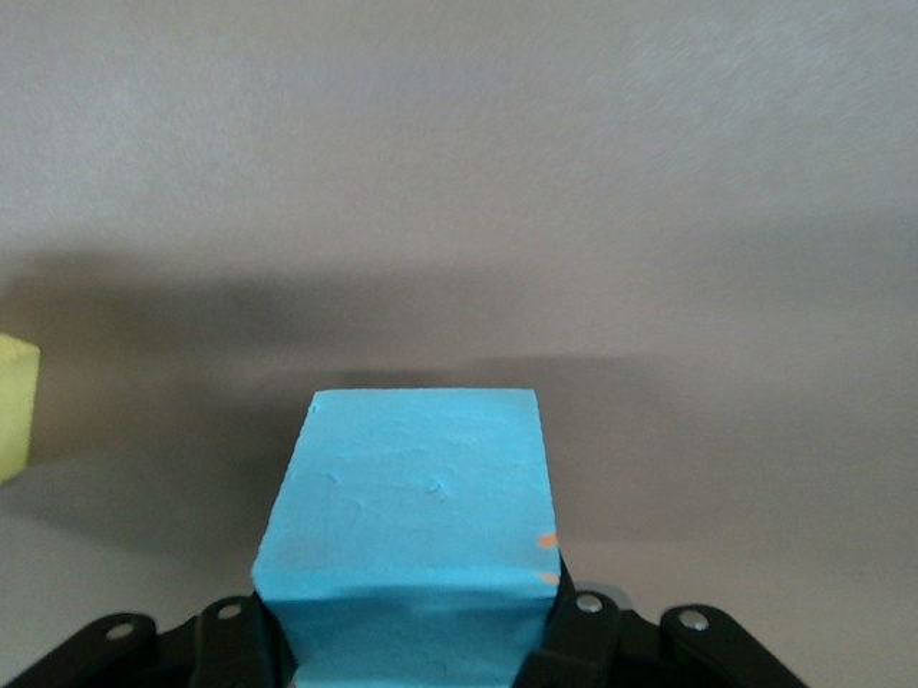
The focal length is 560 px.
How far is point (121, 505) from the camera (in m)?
0.25
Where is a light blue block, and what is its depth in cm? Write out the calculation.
Pixel: (406, 569)
Opposite edges: (264, 538), (552, 538)
Apparent span = 552 - 264 = 288 px
Actual span ≈ 6.3 cm
Depth = focal length · actual span / apparent span = 560 · 6.3 / 288 = 12.2 cm
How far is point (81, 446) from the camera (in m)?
0.24
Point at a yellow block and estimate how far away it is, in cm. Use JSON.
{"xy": [17, 354], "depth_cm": 22.2}
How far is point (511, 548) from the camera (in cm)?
11.8
